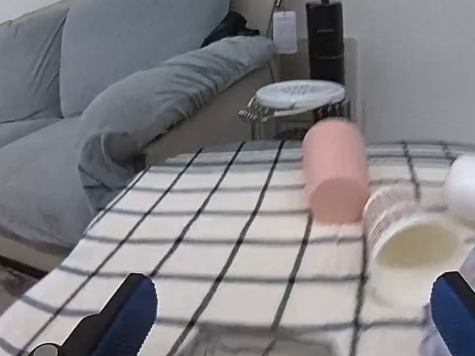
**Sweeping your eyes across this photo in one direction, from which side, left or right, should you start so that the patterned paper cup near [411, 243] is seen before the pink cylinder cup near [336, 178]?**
right

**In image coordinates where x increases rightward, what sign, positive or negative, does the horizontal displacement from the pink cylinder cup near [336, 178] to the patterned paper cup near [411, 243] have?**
positive

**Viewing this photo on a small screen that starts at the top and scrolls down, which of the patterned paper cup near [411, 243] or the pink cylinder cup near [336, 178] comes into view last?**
the patterned paper cup

